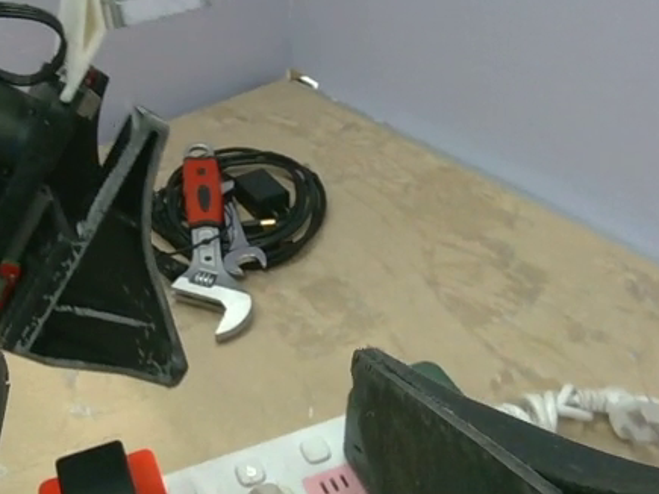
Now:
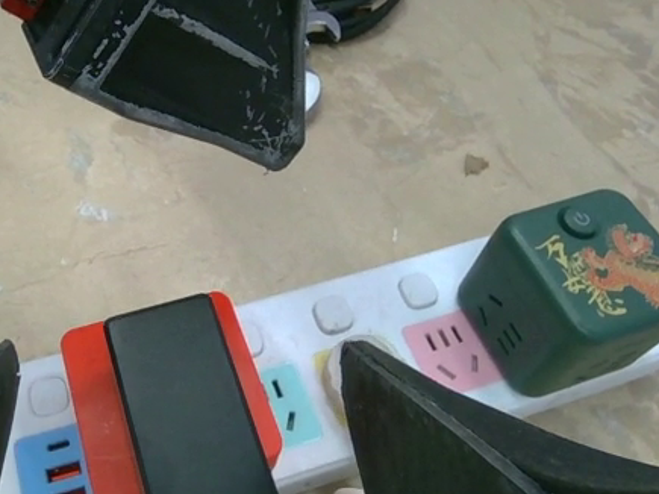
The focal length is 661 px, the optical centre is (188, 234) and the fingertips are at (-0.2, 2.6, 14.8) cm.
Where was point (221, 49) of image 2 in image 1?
[109, 320]
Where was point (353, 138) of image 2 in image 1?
[280, 340]
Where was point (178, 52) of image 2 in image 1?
[83, 324]
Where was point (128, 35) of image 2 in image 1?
[40, 323]
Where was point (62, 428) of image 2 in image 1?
out of view
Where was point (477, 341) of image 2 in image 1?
[359, 485]
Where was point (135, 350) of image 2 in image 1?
[74, 479]
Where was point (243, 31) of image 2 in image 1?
[125, 306]
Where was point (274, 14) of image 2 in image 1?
[145, 294]
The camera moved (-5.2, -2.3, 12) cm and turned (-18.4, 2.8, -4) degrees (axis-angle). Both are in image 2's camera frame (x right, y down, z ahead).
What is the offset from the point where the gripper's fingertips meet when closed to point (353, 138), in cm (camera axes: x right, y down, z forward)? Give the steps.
In image 1: (280, 340)
Lens distortion: small
Corrected for the turn = (280, 340) rotated by (18.4, -2.8, 4) degrees = (247, 131)
Parallax in x = 247 - 353 = -106 px
Pixels from centre = 247 - 188 = 59 px
Depth = (focal length * move right - pixels from centre * move ahead) / parallax = (661 * (-5.2) - 59 * 12) / (-106) = (-3437.2 - 708) / (-106) = -4145.2 / (-106) = 39.1 cm
Right of the camera = (x - centre x) * depth / focal length = (353 - 188) * 39.1 / 661 = 9.8 cm
Down from the camera = (y - centre y) * depth / focal length = (138 - 234) * 39.1 / 661 = -5.7 cm
From the fingertips = (right, down, depth) - fingertips = (9.8, -5.7, 39.1) - (-0.2, 2.6, 14.8) = (10.0, -8.3, 24.3) cm
Would closing now pinch that exact spot? no
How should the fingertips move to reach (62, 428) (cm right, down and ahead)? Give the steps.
In image 1: out of view, so can't triangulate
Depth by eye: about 25.9 cm
Right of the camera = (x - centre x) * depth / focal length = (62 - 188) * 25.9 / 661 = -4.9 cm
Down from the camera = (y - centre y) * depth / focal length = (428 - 234) * 25.9 / 661 = 7.6 cm
From the fingertips = (right, down, depth) - fingertips = (-4.9, 7.6, 25.9) - (-0.2, 2.6, 14.8) = (-4.7, 5.0, 11.1) cm
Would closing now pinch that exact spot? no
